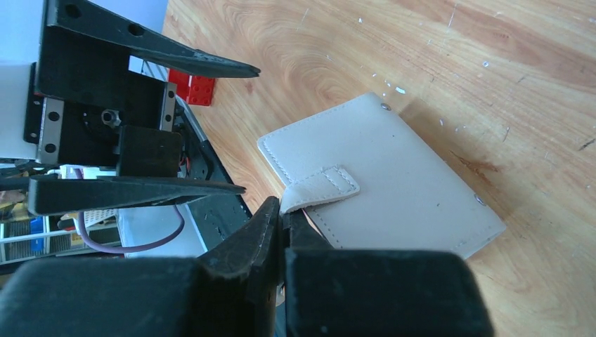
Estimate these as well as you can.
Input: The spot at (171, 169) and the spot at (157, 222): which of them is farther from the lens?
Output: spot at (157, 222)
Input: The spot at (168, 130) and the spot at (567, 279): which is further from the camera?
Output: spot at (168, 130)
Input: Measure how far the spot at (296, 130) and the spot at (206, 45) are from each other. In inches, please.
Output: 13.4
